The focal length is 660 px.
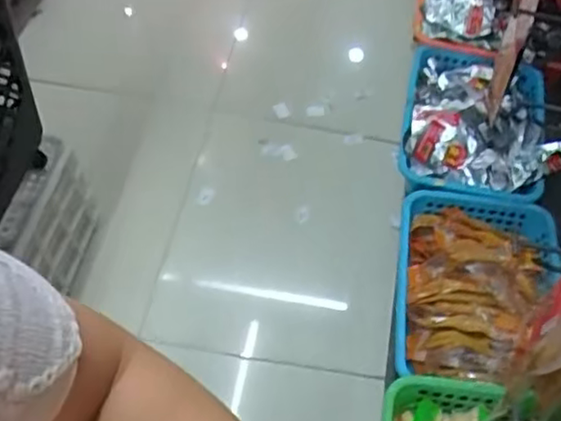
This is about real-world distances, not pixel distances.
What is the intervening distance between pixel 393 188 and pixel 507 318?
689 mm

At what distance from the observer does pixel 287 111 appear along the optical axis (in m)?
1.566

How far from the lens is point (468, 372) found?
1.016 meters

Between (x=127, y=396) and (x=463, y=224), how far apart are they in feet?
3.112

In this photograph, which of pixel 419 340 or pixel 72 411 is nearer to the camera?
pixel 72 411

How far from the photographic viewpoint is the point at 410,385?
0.982m

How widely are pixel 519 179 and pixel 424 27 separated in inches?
15.79

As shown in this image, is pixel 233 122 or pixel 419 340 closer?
pixel 419 340

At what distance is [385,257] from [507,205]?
0.962 m

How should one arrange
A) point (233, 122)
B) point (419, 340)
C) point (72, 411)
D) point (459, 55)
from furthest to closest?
1. point (233, 122)
2. point (459, 55)
3. point (419, 340)
4. point (72, 411)

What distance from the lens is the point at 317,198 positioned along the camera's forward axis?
1.754 m

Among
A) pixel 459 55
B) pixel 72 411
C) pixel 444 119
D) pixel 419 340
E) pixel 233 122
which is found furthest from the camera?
pixel 233 122

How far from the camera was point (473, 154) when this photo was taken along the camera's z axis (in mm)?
1202

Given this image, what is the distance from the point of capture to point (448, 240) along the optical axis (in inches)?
44.28

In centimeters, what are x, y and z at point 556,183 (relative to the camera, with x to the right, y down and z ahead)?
(51.0, -5.0, 116.6)

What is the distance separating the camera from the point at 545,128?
1266mm

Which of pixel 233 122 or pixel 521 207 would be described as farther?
pixel 233 122

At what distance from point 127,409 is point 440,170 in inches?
39.29

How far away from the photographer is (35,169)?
118.3 centimetres

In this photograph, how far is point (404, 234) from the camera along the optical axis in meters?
1.165

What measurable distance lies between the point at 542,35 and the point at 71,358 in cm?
126.1

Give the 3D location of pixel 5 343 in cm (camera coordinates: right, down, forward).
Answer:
(-9.5, 4.7, 24.3)

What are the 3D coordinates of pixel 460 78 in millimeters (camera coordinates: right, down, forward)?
(368, -270, 1305)
